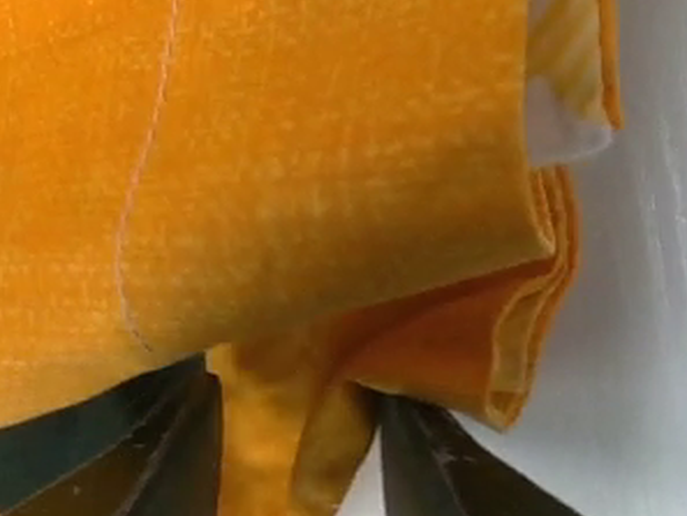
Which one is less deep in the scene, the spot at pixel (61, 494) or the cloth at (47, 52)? the spot at pixel (61, 494)
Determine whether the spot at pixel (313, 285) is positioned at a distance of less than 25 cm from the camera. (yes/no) yes
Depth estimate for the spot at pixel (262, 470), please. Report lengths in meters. approx. 0.153 m
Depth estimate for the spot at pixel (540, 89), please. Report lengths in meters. approx. 0.112 m
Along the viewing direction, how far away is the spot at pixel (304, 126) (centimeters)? approx. 10.9 cm
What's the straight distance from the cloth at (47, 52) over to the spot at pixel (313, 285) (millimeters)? approx. 56 mm
